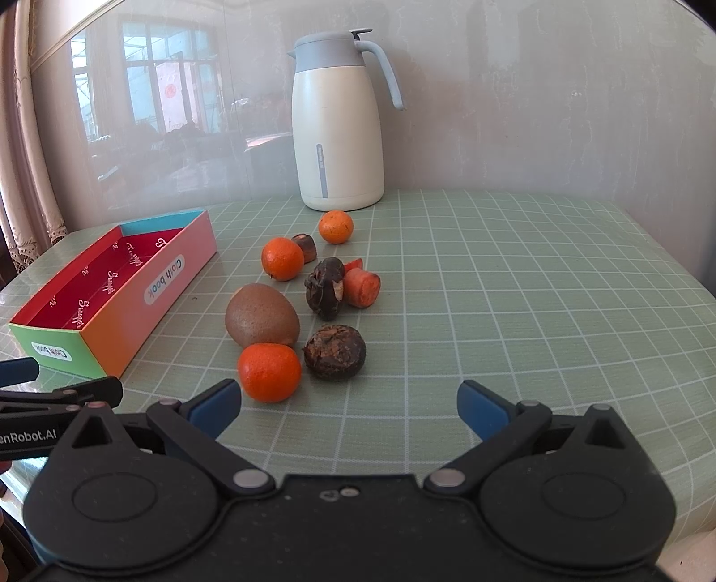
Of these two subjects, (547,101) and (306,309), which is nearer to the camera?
(306,309)

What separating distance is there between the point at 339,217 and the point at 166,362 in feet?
0.775

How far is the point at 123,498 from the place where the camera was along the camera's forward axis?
0.042 m

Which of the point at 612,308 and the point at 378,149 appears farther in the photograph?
the point at 378,149

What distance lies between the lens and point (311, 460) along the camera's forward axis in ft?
0.552

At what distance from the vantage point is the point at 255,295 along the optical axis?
0.758 feet

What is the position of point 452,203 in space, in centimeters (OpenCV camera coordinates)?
(15.0, -14.6, 45.7)

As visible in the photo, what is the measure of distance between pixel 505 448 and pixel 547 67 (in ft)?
2.023

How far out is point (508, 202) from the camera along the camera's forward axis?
1.497 ft

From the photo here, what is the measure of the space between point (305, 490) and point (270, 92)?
0.607 meters

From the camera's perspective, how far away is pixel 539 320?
24.4 cm

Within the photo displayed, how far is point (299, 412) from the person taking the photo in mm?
198

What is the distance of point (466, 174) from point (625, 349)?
41.8 cm

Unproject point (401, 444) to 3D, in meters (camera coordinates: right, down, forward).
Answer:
(0.029, 0.078, 0.173)

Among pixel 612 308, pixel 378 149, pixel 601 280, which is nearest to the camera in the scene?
pixel 612 308

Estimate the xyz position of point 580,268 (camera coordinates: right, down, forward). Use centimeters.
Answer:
(25.2, -3.9, 30.1)

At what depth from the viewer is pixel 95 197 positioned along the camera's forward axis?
632 mm

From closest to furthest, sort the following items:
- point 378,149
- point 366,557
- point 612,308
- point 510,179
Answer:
point 366,557, point 612,308, point 378,149, point 510,179

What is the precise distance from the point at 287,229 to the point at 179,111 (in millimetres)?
381

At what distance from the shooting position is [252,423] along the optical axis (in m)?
0.192

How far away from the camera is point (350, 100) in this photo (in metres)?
0.384

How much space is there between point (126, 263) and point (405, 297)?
0.400 meters

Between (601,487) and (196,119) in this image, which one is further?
(196,119)
